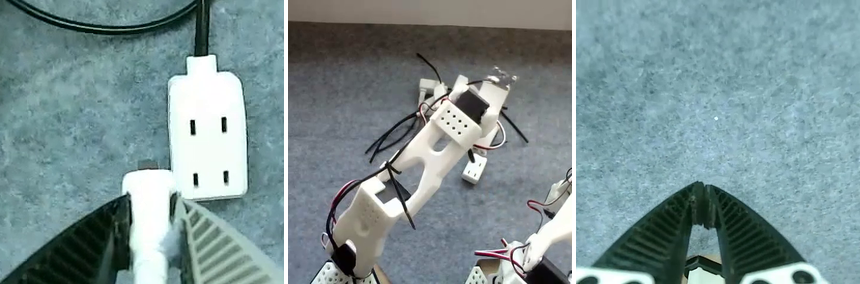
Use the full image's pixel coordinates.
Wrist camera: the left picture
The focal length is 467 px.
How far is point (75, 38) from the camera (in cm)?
19.1
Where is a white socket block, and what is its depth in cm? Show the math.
Location: (208, 139)
Edges: (203, 56), (211, 199)
Size in the image = √((211 - 203)² + (199 - 56)²) = 143 px
Actual size ≈ 5.7 cm
Depth = focal length × actual size / size in the image = 467 × 5.7 / 143 = 18.6 cm
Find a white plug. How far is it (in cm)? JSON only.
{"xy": [148, 244], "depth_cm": 12.6}
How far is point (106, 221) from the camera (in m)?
0.12
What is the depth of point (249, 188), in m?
0.21
